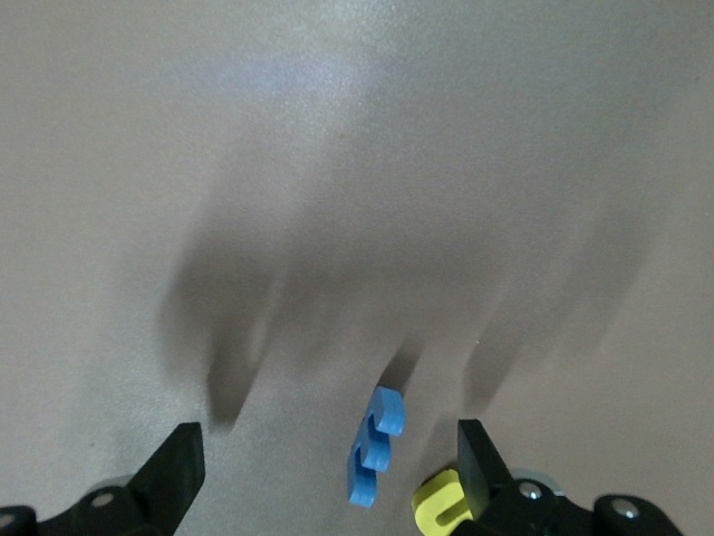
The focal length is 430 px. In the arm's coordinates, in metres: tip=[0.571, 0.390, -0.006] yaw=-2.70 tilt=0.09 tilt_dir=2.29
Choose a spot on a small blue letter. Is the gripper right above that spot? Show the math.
Small blue letter: at (373, 458)
Going straight down, the gripper lands at: (331, 427)
Error right in the picture ~ 0.014 m
Error up in the picture ~ 0.003 m
Picture right, in the arm's axes = (cos(yaw), sin(yaw)) = (cos(-2.70), sin(-2.70)) = (-0.904, -0.427)
Picture up, in the arm's axes = (-sin(yaw), cos(yaw)) = (0.427, -0.904)
Move = error right * picture right + error up * picture up = 0.014 * (-0.904, -0.427) + 0.003 * (0.427, -0.904) = (-0.011, -0.009) m
New position = tip + move = (0.571, 0.390) + (-0.011, -0.009) = (0.560, 0.381) m
Distance to move = sqrt((-0.011)**2 + (-0.009)**2) = 0.014 m
Lined up (within 0.02 m)? 0.014 < 0.02, so yes
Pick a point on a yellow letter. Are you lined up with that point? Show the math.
Yellow letter: at (438, 505)
Going straight down, the gripper lands at: (331, 427)
Error right in the picture ~ 0.040 m
Error up in the picture ~ -0.030 m
Picture right, in the arm's axes = (cos(yaw), sin(yaw)) = (cos(-2.70), sin(-2.70)) = (-0.904, -0.427)
Picture up, in the arm's axes = (-sin(yaw), cos(yaw)) = (0.427, -0.904)
Move = error right * picture right + error up * picture up = 0.040 * (-0.904, -0.427) + (-0.030) * (0.427, -0.904) = (-0.049, 0.010) m
New position = tip + move = (0.571, 0.390) + (-0.049, 0.010) = (0.522, 0.400) m
Distance to move = sqrt((-0.049)**2 + 0.010**2) = 0.050 m
Lined up (within 0.02 m)? 0.050 >= 0.02, so no
